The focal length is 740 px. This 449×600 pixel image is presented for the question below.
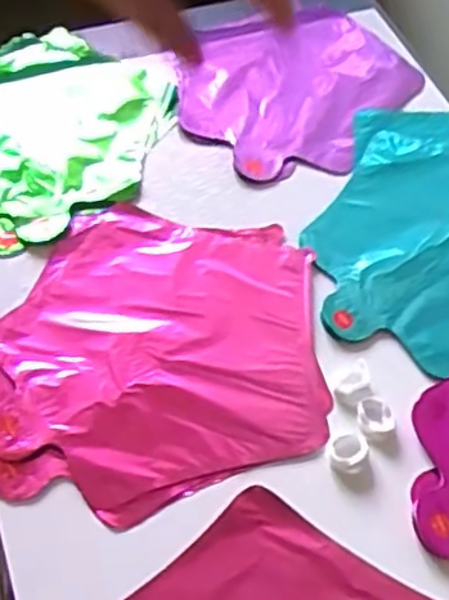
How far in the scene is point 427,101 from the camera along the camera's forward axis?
2.350 ft

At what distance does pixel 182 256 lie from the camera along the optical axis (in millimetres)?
592

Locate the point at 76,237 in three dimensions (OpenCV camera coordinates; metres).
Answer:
(-0.120, -0.051, 0.594)

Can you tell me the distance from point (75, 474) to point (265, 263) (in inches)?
8.83

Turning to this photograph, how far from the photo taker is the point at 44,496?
18.99 inches

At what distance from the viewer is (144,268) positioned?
58.5 cm

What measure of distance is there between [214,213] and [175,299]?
92 millimetres

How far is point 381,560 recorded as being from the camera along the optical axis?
0.476 meters

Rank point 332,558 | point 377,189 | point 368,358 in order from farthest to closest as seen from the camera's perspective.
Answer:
1. point 377,189
2. point 368,358
3. point 332,558

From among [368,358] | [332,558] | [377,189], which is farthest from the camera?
[377,189]

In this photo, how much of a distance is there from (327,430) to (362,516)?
62 mm

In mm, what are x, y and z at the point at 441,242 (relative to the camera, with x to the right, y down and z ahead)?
(179, -47, 617)

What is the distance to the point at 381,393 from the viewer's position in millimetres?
527

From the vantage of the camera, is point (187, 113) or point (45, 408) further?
point (187, 113)

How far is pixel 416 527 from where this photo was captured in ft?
1.602

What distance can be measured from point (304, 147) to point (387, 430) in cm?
27.5

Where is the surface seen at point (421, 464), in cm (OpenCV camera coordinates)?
(13.3, 11.1, 50.9)

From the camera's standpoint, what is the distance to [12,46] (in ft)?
2.484

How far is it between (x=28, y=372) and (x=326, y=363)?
0.215 m

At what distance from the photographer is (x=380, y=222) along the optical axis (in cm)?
62.9

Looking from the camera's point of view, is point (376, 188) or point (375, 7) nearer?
point (376, 188)

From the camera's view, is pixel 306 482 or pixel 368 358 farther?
pixel 368 358

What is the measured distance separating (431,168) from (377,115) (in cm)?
7.5
